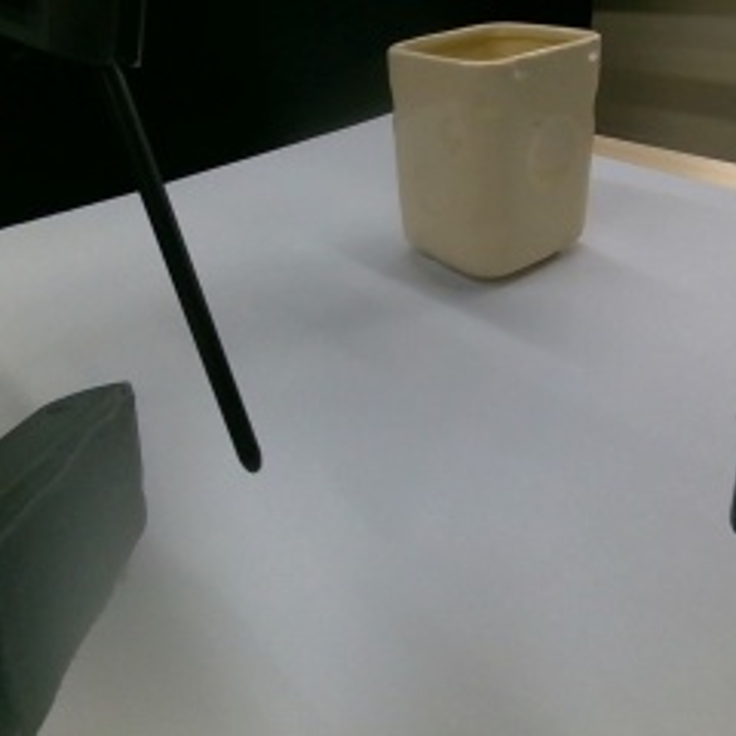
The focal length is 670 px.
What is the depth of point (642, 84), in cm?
149.3
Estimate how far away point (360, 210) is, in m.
0.449
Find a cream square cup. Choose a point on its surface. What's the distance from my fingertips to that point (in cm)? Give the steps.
Where the fingertips would meet: at (431, 406), depth ≈ 11.2 cm
Cream square cup: at (492, 84), depth ≈ 28.6 cm
Forward = object depth - fingertip depth = 28.6 - 11.2 = 17.4 cm
Right of the fingertips ≈ 4.0 cm
Down from the fingertips ≈ -12.8 cm
Straight-line distance = sqrt(forward^2 + right^2 + down^2) = sqrt(17.4^2 + 4.0^2 + (-12.8)^2) = 22.0 cm
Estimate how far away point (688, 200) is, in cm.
40.6
